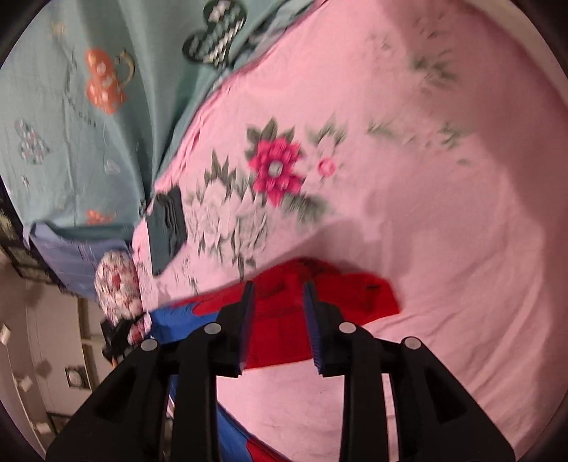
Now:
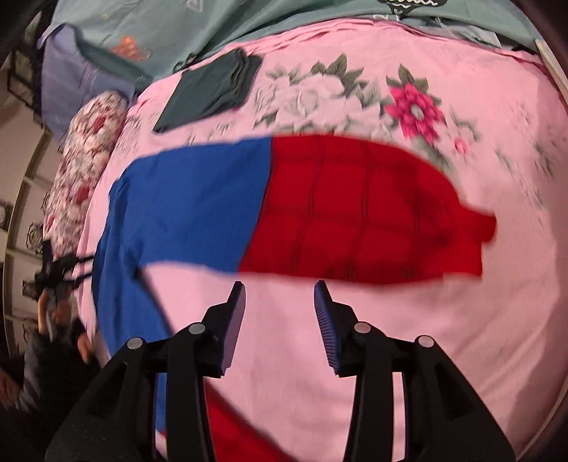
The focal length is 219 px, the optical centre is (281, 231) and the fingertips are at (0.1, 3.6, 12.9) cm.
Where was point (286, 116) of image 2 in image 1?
[208, 237]
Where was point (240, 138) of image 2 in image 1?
[197, 267]
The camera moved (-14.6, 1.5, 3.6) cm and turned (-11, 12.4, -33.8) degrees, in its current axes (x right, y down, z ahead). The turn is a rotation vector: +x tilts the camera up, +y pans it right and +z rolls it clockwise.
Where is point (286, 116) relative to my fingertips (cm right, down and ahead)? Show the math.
In image 1: (208, 237)
Lens distortion: significant, but it mostly cancels in the depth
With the camera's turn undone = (208, 237) rotated by (11, -12.4, 33.8) degrees = (173, 133)
Shift in x = 173 − 286 = -113 px
Pixels from centre = 173 − 281 = -108 px
Depth = (focal length × move right − pixels from centre × move ahead) ÷ shift = (219 × (-14.6) − (-108) × 3.6) ÷ (-113) = (-3197.4 − (-388.8)) ÷ (-113) = -2808.6 ÷ (-113) = 24.9 cm
Right of the camera ≈ 0.6 cm
Down from the camera ≈ -14.6 cm
From the fingertips = (right, down, depth) − fingertips = (0.6, -14.6, 24.9) − (0.1, 3.6, 12.9) = (0.5, -18.2, 12.0) cm
Between the fingers? no
